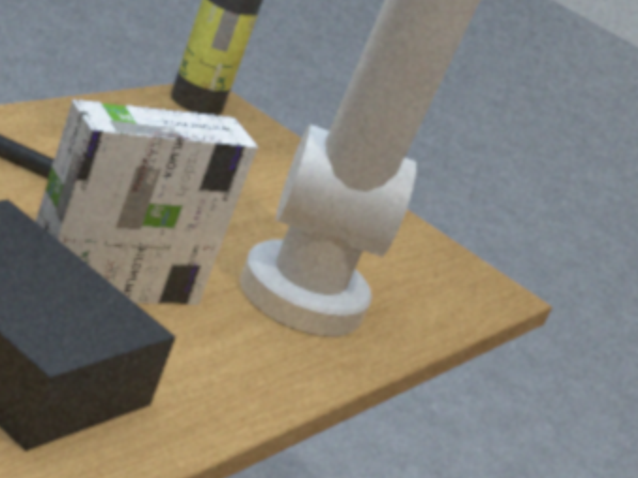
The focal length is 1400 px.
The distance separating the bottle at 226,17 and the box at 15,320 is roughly 0.74 m.
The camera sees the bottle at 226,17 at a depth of 1.80 m.
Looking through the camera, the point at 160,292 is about 1.40 m away.
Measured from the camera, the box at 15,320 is 1.16 m away.
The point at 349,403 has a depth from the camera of 1.38 m.
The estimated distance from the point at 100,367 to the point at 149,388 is 0.09 m.
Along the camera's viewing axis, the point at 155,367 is 1.23 m out.
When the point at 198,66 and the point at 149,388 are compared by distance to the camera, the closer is the point at 149,388.
